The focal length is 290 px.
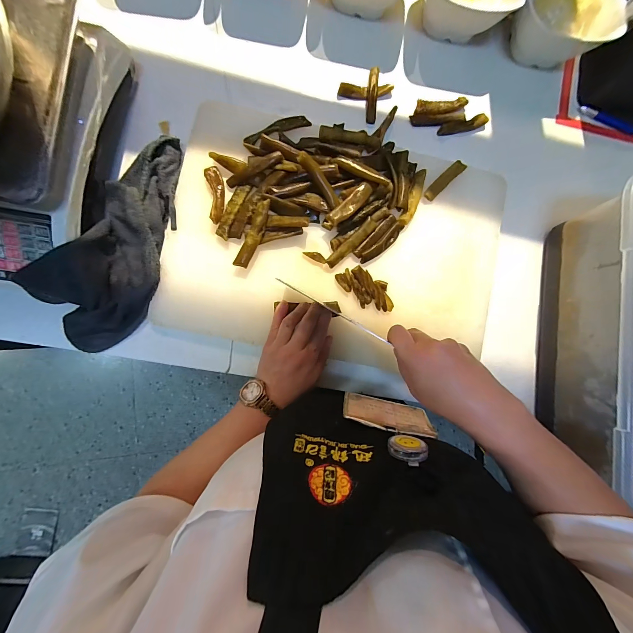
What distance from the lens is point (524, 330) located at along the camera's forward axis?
0.462 meters

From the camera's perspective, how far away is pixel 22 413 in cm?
115.1

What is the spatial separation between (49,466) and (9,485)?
0.480ft

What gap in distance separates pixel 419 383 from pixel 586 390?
0.838 ft

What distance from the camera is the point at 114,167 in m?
0.408

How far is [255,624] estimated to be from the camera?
145 mm

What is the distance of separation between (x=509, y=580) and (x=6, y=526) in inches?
68.23

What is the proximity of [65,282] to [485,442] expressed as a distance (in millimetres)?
495

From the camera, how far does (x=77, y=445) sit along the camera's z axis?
1.179 metres

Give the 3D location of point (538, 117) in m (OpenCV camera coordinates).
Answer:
(0.374, -0.335, 0.486)

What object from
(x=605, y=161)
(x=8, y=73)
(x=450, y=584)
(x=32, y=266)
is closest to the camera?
(x=450, y=584)

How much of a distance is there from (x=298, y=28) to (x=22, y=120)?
39.7 centimetres

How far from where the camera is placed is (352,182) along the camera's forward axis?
39.9cm

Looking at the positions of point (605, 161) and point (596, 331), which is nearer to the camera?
point (596, 331)

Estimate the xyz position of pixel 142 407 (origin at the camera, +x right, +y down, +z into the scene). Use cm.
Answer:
(-73.3, 38.3, 121.3)

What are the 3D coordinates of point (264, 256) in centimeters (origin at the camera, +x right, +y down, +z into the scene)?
(-7.1, -8.2, 39.2)

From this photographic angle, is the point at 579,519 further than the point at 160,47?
No

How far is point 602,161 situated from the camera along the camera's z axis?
475 millimetres

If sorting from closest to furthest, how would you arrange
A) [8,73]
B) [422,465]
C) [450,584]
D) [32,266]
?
[450,584] → [422,465] → [8,73] → [32,266]

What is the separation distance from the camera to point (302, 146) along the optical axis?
403mm

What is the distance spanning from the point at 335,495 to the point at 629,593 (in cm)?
20.6

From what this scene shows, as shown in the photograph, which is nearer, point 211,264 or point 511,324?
point 211,264

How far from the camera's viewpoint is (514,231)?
523 mm
